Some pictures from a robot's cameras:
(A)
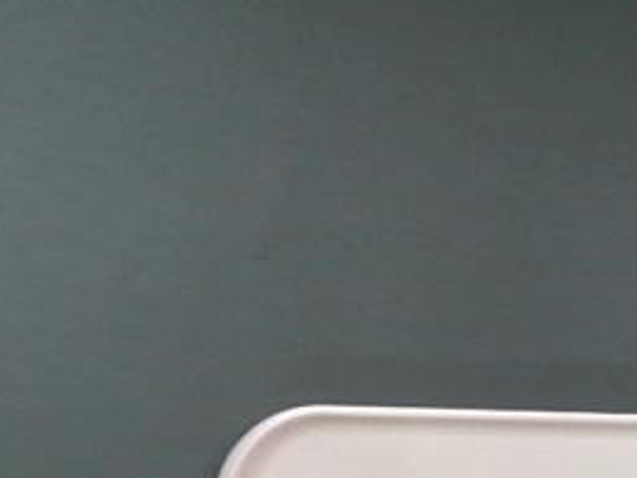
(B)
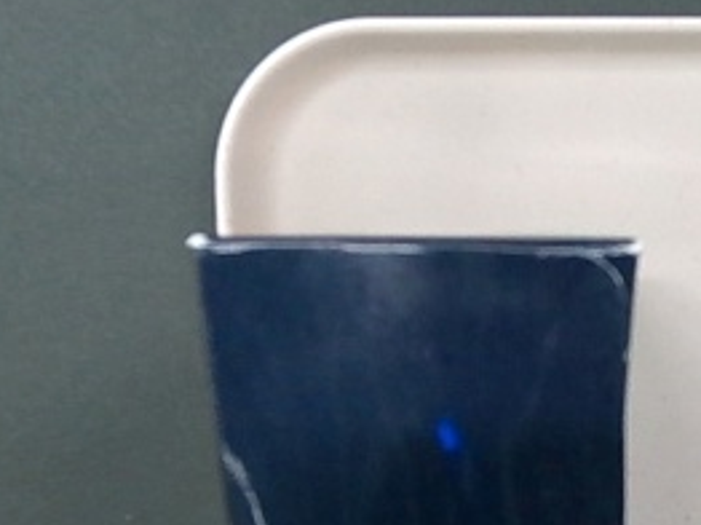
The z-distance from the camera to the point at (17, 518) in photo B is 25.6 cm.
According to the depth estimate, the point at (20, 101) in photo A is 34.3 cm from the camera.
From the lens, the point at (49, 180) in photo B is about 25.8 cm away.
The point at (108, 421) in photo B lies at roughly 25.5 cm from the camera.
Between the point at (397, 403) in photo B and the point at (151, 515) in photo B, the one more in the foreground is the point at (397, 403) in photo B.
